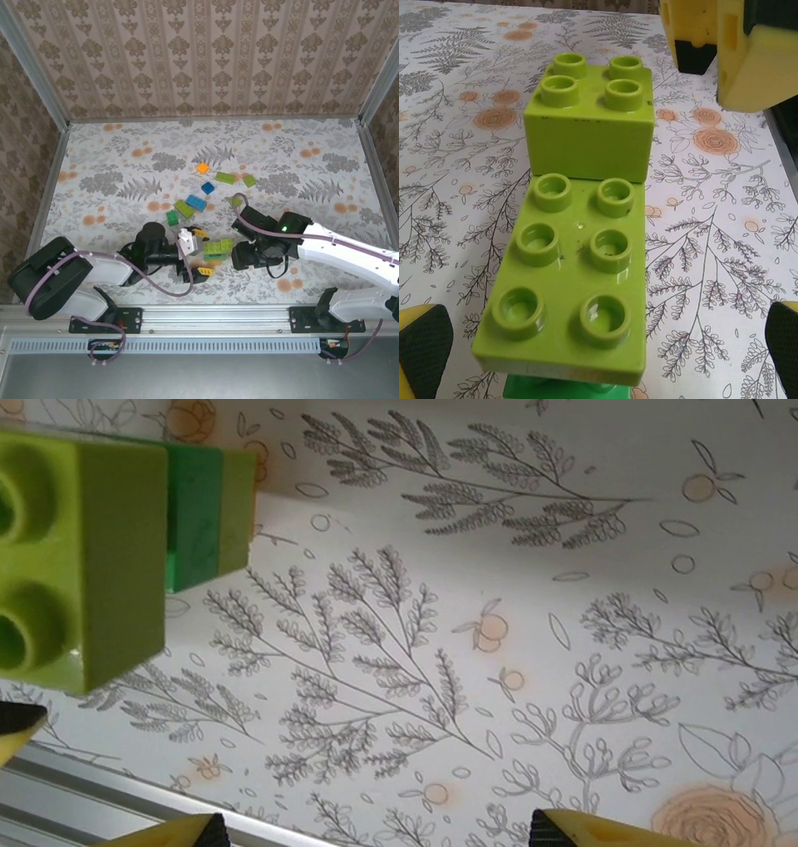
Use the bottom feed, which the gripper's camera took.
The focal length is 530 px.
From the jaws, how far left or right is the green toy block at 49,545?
Roughly 5.8cm left for the green toy block at 49,545.
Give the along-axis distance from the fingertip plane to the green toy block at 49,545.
That'd be 2.0cm.
